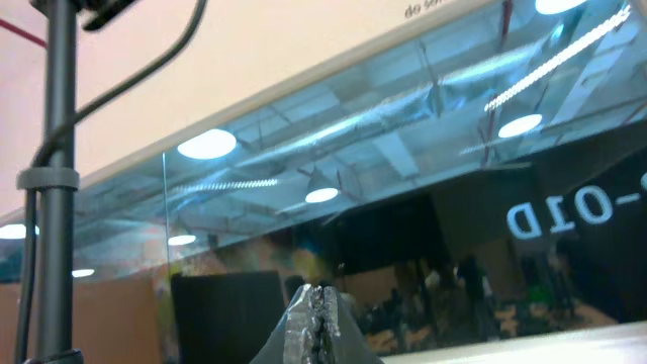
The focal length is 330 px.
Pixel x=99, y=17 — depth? Roughly 38.2 centimeters from the viewpoint.
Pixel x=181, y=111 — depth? Roughly 67.3 centimeters from the viewpoint.
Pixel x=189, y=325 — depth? Roughly 110.3 centimeters from the viewpoint.
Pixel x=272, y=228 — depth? Roughly 107.1 centimeters from the viewpoint.
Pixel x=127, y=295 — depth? Roughly 108.5 centimeters from the viewpoint.
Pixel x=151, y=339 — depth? Roughly 108.6 centimeters from the viewpoint.
